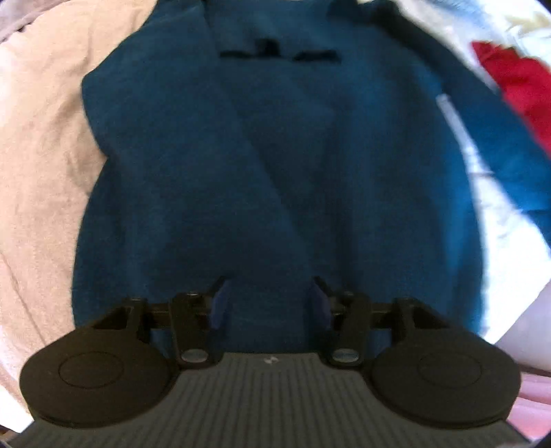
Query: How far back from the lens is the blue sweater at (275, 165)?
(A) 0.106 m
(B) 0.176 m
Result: B
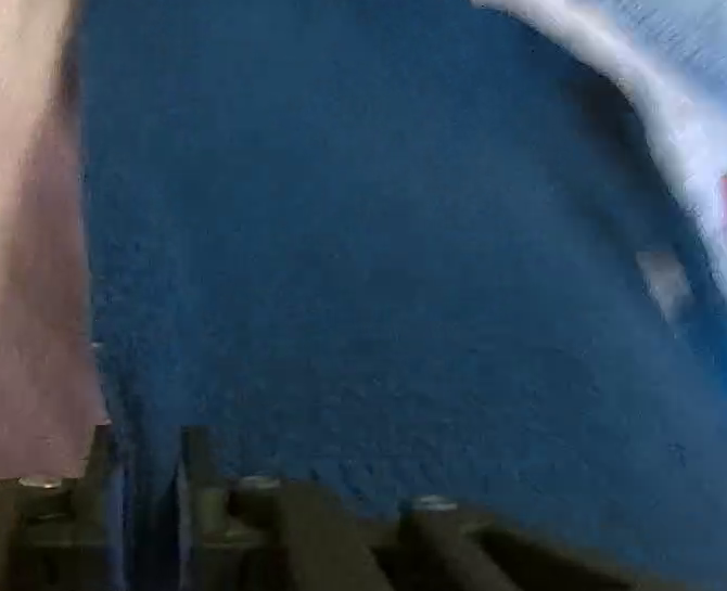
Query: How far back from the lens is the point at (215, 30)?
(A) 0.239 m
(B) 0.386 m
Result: B
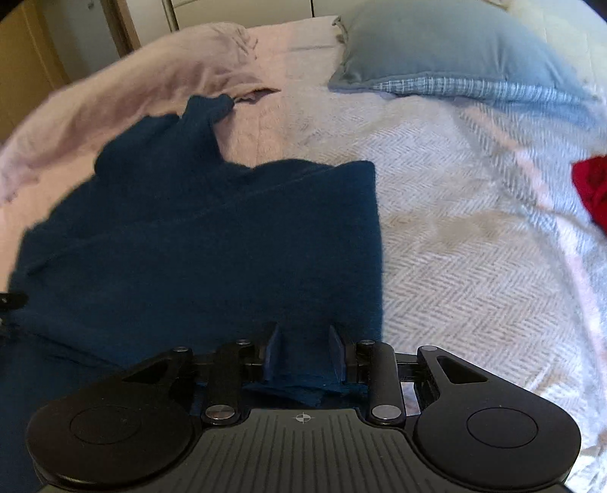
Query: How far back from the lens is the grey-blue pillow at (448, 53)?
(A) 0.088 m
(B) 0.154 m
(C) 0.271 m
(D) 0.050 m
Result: C
